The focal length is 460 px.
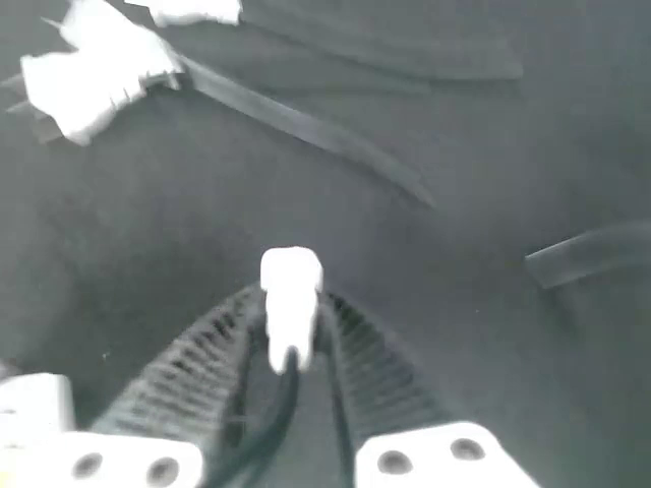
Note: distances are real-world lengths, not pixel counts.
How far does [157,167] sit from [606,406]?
21.6 centimetres

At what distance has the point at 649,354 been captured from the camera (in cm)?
19.6

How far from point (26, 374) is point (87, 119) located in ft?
0.361

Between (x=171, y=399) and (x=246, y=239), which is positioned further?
(x=246, y=239)

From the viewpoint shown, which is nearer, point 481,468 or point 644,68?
point 481,468

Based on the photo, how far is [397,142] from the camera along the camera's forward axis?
7.99 inches

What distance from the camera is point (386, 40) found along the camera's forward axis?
207 millimetres

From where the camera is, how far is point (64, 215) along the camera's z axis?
200 millimetres

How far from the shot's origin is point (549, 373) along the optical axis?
0.195 m

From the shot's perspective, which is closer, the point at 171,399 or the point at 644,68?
the point at 171,399

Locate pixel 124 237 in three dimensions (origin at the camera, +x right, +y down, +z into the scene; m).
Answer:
(-0.084, 0.000, 0.199)

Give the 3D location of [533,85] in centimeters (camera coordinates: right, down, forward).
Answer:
(9.4, -6.7, 20.5)

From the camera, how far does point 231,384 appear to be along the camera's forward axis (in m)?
0.090

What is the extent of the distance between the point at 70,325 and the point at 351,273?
0.395 feet

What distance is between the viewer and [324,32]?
0.680 ft

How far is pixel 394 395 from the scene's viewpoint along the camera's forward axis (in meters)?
0.089

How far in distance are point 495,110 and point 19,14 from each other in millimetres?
219

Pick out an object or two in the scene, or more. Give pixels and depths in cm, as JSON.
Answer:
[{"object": "plug", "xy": [290, 310], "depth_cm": 11.9}]
